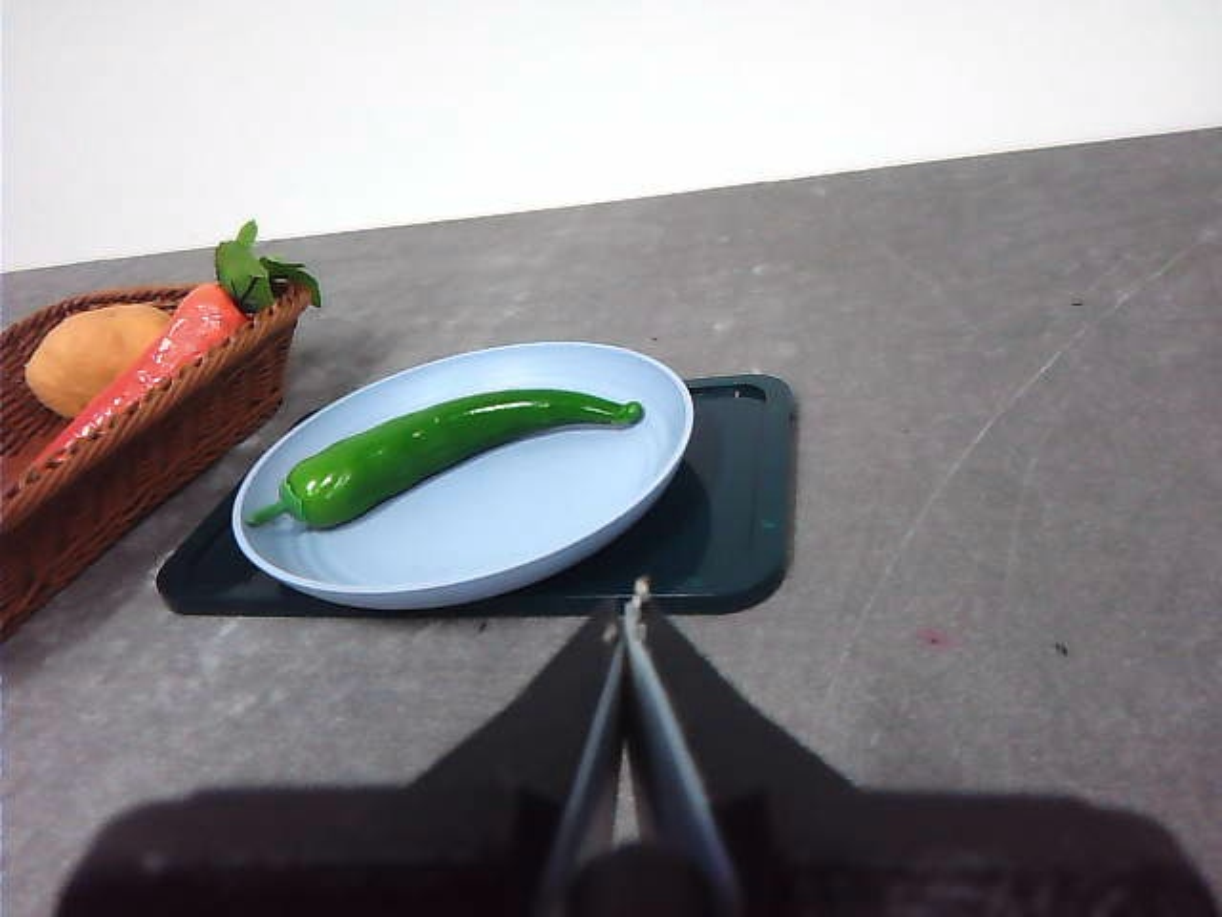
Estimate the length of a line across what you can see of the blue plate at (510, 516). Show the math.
True size ≈ 18.7 cm
Edge pixels: (244, 552), (689, 403)
Size in the image = √((689 − 244)² + (552 − 403)²) = 469 px
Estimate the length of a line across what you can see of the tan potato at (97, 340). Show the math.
True size ≈ 7.7 cm
Edge pixels: (36, 397), (139, 303)
Size in the image = √((139 − 36)² + (397 − 303)²) = 139 px
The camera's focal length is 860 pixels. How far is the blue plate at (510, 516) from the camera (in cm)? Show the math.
Distance = focal length × true size / size in the image = 860 × 18.7 / 469 = 34.3 cm
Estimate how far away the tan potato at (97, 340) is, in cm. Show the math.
Distance = focal length × true size / size in the image = 860 × 7.7 / 139 = 47.6 cm
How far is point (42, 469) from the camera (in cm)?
34.8
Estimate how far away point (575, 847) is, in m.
0.085
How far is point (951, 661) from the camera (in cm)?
26.8
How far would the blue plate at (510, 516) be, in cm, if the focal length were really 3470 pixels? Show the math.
Distance = focal length × true size / size in the image = 3470 × 18.7 / 469 = 138.4 cm
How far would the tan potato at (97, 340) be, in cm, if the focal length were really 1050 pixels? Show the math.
Distance = focal length × true size / size in the image = 1050 × 7.7 / 139 = 58.2 cm
